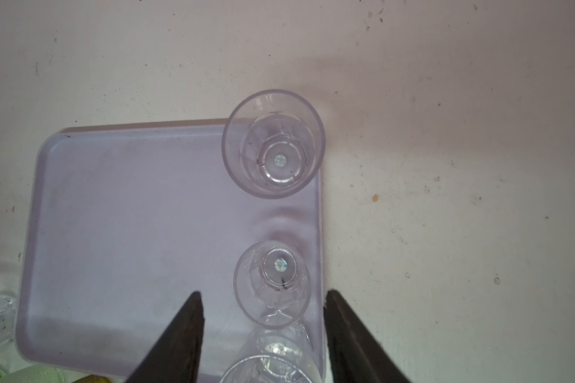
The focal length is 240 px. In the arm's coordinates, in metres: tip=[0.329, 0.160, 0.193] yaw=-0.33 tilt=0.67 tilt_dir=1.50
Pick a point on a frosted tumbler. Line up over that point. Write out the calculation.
Frosted tumbler: pixel (272, 276)
Going straight down, the gripper lands at: (290, 246)
Error right in the image ~ -0.019 m
Error up in the image ~ -0.030 m
Image right, in the arm's axes = (cos(yaw), sin(yaw)) = (cos(-0.33), sin(-0.33)) = (0.946, -0.324)
Image up, in the arm's axes = (-sin(yaw), cos(yaw)) = (0.324, 0.946)
Move = error right * image right + error up * image up = -0.019 * (0.946, -0.324) + (-0.030) * (0.324, 0.946) = (-0.028, -0.022) m
Goal = tip + move = (0.329, 0.160) + (-0.028, -0.022) = (0.301, 0.138) m
Distance to move = sqrt((-0.028)**2 + (-0.022)**2) = 0.036 m
Lined up to begin with (within 0.02 m)? 0.036 >= 0.02, so no
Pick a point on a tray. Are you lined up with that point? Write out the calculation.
Tray: pixel (145, 223)
Going straight down, the gripper lands at: (290, 246)
Error right in the image ~ -0.178 m
Error up in the image ~ 0.022 m
Image right, in the arm's axes = (cos(yaw), sin(yaw)) = (cos(-0.33), sin(-0.33)) = (0.946, -0.324)
Image up, in the arm's axes = (-sin(yaw), cos(yaw)) = (0.324, 0.946)
Move = error right * image right + error up * image up = -0.178 * (0.946, -0.324) + 0.022 * (0.324, 0.946) = (-0.161, 0.078) m
Goal = tip + move = (0.329, 0.160) + (-0.161, 0.078) = (0.168, 0.238) m
Distance to move = sqrt((-0.161)**2 + 0.078**2) = 0.179 m
Lined up (within 0.02 m)? 0.179 >= 0.02, so no
